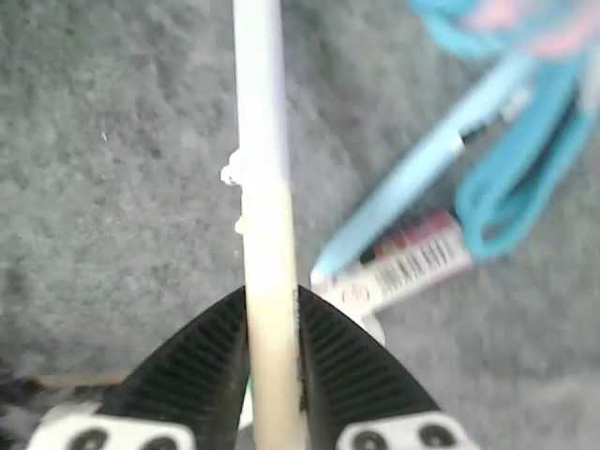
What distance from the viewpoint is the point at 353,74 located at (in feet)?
0.429

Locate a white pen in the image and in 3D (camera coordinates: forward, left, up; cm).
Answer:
(263, 141), at (10.9, 1.2, 2.2)

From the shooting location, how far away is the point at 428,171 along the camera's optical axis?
0.142m

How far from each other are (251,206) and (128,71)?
62mm

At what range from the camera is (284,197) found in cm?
11.2

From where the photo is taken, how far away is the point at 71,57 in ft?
0.427

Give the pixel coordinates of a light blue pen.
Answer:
[412,183]

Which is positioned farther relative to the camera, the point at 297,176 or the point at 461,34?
the point at 297,176

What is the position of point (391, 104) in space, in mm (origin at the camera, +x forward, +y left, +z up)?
(135, -26, 39)

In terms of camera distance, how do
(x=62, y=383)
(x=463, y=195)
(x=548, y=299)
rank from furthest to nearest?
(x=62, y=383) → (x=548, y=299) → (x=463, y=195)

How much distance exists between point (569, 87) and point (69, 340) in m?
0.212

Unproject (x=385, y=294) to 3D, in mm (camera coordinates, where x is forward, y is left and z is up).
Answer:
(152, -28, -25)

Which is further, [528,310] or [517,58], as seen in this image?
[528,310]

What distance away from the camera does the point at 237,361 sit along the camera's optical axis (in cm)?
10.0

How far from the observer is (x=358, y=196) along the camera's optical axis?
0.492ft

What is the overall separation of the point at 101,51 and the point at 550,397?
8.95 inches

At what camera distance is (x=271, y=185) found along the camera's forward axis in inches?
4.34

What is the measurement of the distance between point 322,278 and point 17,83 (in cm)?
12.1

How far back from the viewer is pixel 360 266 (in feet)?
0.507
